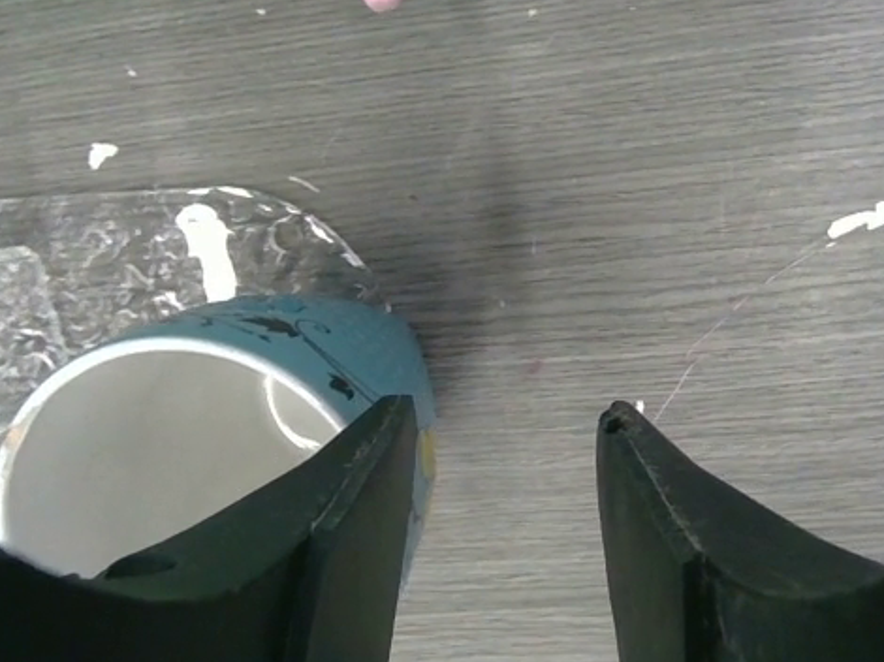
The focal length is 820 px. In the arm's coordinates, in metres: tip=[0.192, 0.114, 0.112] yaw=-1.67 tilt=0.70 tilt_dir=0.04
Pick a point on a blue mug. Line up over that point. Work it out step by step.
Blue mug: pixel (190, 409)
Spot straight below the gripper: (545, 318)
Error right in the picture ≈ -0.088 m
Error up in the picture ≈ -0.016 m
Picture right, in the arm's axes = (cos(yaw), sin(yaw)) = (cos(-1.67), sin(-1.67)) = (-0.099, -0.995)
Picture up, in the arm's axes = (-sin(yaw), cos(yaw)) = (0.995, -0.099)
Move = error right * picture right + error up * picture up = -0.088 * (-0.099, -0.995) + (-0.016) * (0.995, -0.099) = (-0.007, 0.089) m
Target = tip + move = (0.192, 0.114) + (-0.007, 0.089) = (0.185, 0.203) m
Distance to move = sqrt((-0.007)^2 + 0.089^2) = 0.089 m
Already lined up (within 0.02 m)? 0.089 >= 0.02, so no
